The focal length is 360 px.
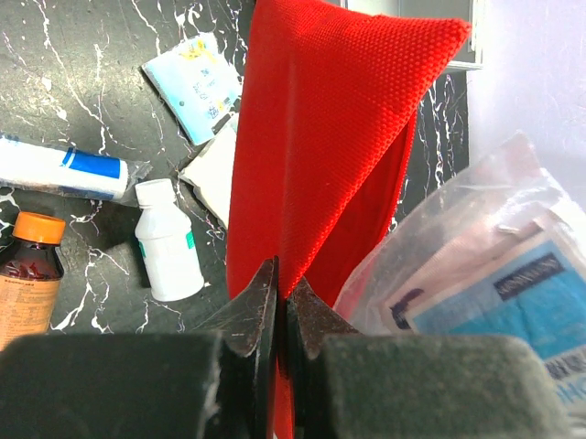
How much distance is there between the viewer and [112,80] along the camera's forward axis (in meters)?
0.283

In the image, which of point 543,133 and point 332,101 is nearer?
point 332,101

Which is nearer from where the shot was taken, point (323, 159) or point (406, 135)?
point (323, 159)

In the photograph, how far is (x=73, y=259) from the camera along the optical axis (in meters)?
0.284

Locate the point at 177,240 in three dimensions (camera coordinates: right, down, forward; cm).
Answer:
(-8.9, 1.5, 29.3)

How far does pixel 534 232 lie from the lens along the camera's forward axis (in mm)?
89

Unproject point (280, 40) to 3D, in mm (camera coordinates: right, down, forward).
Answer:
(-2, -61, 119)

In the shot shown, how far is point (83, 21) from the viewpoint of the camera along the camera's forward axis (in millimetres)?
265

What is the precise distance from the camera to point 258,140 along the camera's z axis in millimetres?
140

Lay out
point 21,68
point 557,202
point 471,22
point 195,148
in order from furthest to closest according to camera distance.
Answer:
1. point 471,22
2. point 195,148
3. point 21,68
4. point 557,202

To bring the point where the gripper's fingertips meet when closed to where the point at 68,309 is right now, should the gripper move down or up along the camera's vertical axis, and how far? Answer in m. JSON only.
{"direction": "down", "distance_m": 0.052}

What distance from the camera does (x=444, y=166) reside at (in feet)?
2.135

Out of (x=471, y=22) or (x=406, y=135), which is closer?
(x=406, y=135)

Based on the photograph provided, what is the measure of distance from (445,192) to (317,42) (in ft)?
0.190

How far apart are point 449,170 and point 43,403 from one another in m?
0.720

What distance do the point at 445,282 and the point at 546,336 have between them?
0.027 meters

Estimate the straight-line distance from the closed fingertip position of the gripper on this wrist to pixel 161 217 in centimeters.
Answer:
17.3

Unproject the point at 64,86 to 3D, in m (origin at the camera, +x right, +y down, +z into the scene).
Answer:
(-0.165, -0.101, 0.264)

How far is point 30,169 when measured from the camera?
0.231 m

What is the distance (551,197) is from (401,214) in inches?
19.94

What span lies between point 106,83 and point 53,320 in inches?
7.59

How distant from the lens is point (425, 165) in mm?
607

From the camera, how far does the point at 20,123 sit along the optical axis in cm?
25.0

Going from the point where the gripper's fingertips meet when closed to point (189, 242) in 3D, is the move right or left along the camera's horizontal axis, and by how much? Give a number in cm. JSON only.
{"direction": "left", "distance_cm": 8.1}

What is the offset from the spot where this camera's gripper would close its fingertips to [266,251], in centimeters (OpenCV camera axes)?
(-0.6, -0.7, -0.5)

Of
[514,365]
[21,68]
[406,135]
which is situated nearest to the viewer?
[514,365]

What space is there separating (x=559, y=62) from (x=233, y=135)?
22.94 inches
